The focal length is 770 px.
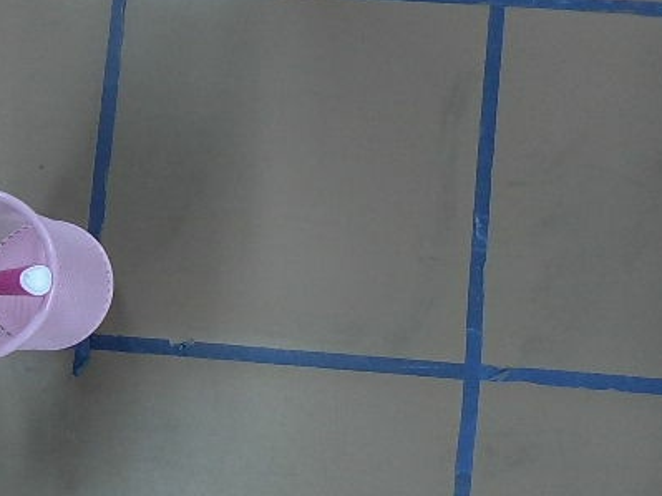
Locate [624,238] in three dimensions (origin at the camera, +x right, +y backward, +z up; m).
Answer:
(0.184, -0.482, 0.006)

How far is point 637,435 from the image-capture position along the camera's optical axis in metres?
0.469

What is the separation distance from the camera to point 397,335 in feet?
1.581

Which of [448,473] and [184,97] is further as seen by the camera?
[184,97]

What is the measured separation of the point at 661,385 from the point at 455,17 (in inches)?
10.47

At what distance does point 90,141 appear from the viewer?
503 mm

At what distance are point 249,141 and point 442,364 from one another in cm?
18.7

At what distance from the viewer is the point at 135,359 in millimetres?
487

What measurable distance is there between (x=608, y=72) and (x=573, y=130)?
0.044 m

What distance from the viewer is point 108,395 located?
48.5 centimetres

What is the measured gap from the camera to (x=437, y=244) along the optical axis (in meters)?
0.487

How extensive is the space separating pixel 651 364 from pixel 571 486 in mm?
91

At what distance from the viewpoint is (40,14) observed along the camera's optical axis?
51.3cm

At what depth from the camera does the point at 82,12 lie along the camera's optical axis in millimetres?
512

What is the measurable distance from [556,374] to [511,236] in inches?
3.56

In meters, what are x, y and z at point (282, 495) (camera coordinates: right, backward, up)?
(-0.030, -0.474, -0.154)

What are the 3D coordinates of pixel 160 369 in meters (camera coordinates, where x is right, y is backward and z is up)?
(-0.108, -0.486, -0.077)

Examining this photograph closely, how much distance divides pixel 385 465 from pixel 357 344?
77 mm

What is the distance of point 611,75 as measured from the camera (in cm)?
49.3
